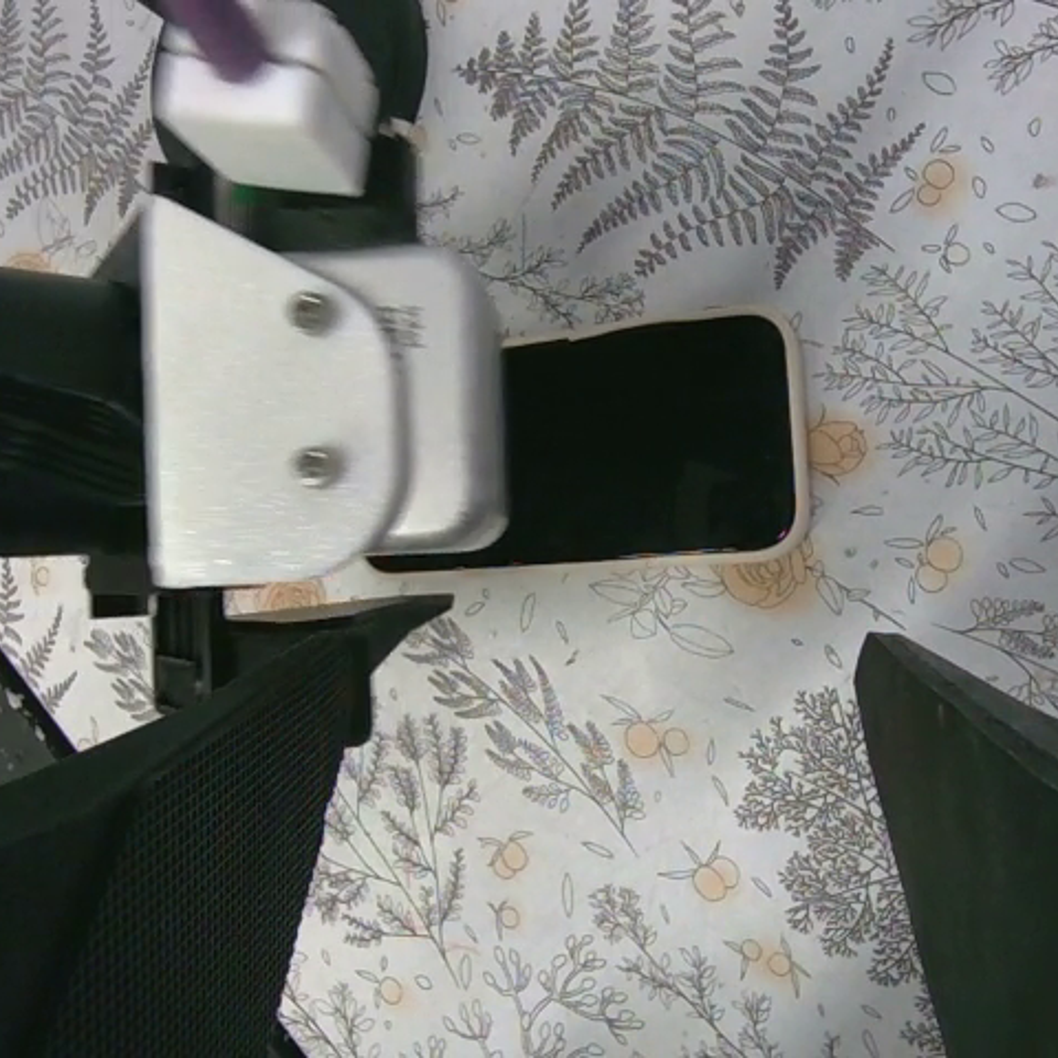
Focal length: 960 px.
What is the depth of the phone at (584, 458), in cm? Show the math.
True size ~ 7.0 cm
Edges: (580, 333), (589, 560)
Apparent size = sqrt((589 - 580)**2 + (560 - 333)**2) = 227 px
Depth = focal length * true size / apparent size = 960 * 7.0 / 227 = 29.6 cm
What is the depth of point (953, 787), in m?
0.111
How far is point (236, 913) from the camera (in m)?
0.105
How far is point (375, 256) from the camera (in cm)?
12.4
